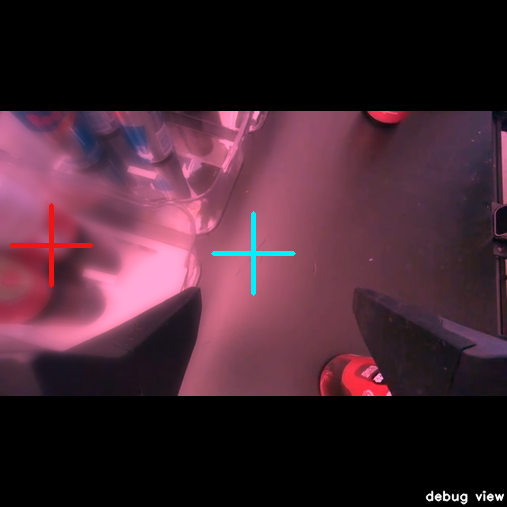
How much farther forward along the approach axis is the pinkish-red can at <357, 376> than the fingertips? 5.5 cm
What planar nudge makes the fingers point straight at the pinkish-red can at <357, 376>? right: 6.7 cm, down: 9.6 cm
